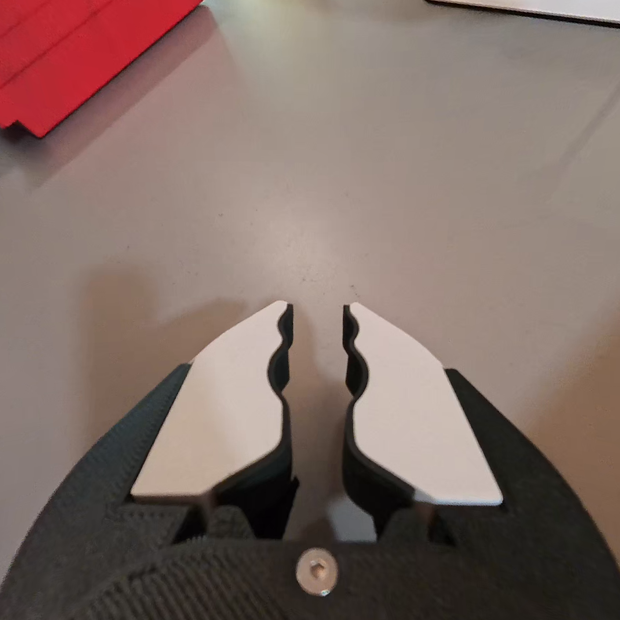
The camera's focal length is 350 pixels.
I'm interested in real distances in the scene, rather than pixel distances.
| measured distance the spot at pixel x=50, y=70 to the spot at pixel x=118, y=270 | 27.5 centimetres |
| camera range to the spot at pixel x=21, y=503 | 18.8 centimetres |
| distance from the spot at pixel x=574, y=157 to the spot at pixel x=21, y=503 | 35.2 centimetres |
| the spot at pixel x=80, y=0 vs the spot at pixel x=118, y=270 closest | the spot at pixel x=118, y=270 |
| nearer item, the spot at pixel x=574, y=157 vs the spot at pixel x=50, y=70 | the spot at pixel x=574, y=157 |
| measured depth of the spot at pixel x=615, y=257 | 16.1 centimetres |
